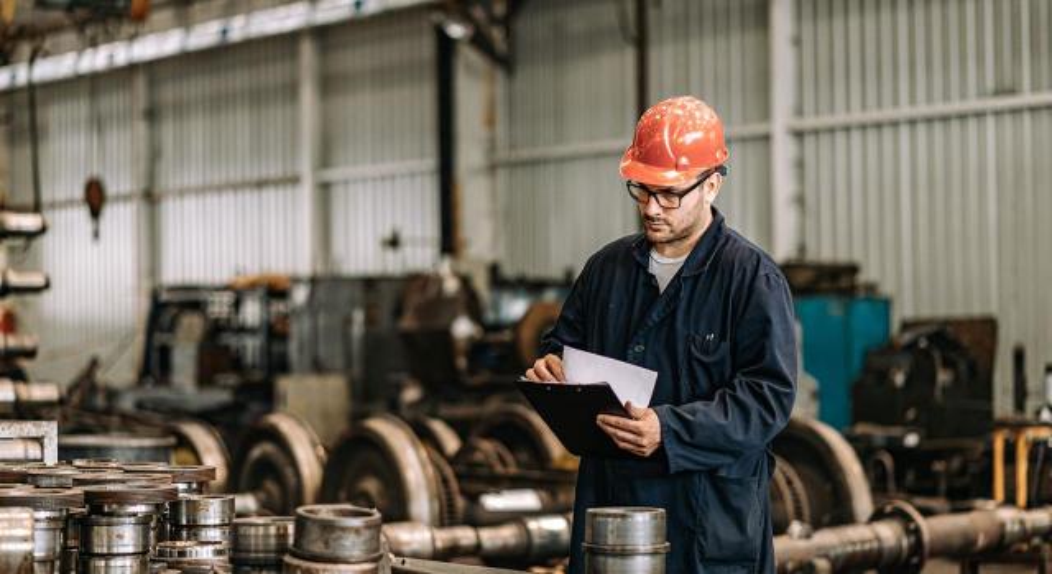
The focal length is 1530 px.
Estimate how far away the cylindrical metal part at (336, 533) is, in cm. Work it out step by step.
Opposite edges: (293, 535), (382, 535)
True span ≈ 13.2 cm
Span in pixels = 382 − 293 = 89 px
Depth = focal length × true span / span in pixels = 1530 × 13.2 / 89 = 226.9 cm
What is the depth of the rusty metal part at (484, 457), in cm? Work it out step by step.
Opposite edges: (452, 458), (518, 468)
True span ≈ 36.7 cm
Span in pixels = √((518 − 452)² + (468 − 458)²) = 67 px
Depth = focal length × true span / span in pixels = 1530 × 36.7 / 67 = 838.1 cm
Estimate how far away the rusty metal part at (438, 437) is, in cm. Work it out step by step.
Opposite edges: (409, 417), (457, 454)
True span ≈ 36.7 cm
Span in pixels = √((457 − 409)² + (454 − 417)²) = 61 px
Depth = focal length × true span / span in pixels = 1530 × 36.7 / 61 = 920.5 cm
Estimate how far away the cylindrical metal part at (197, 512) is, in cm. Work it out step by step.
Opposite edges: (168, 510), (235, 510)
True span ≈ 12.1 cm
Span in pixels = 235 − 168 = 67 px
Depth = focal length × true span / span in pixels = 1530 × 12.1 / 67 = 276.3 cm
